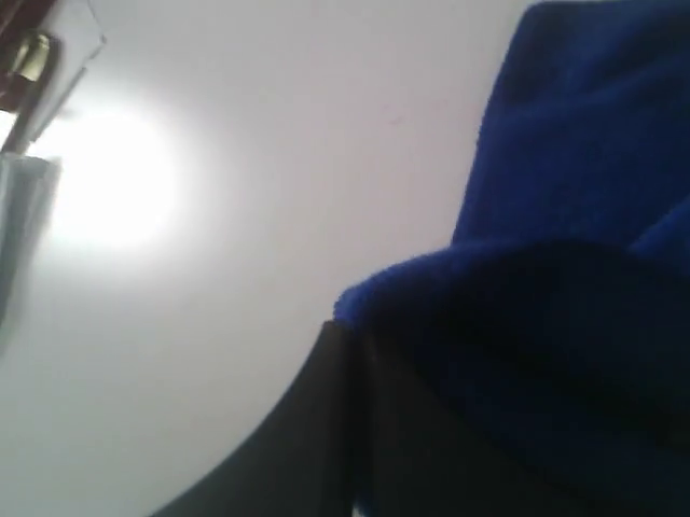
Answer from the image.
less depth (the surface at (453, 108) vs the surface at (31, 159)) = the surface at (453, 108)
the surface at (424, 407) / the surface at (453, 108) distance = 18.6 cm
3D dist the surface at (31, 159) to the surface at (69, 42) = 11.9 cm
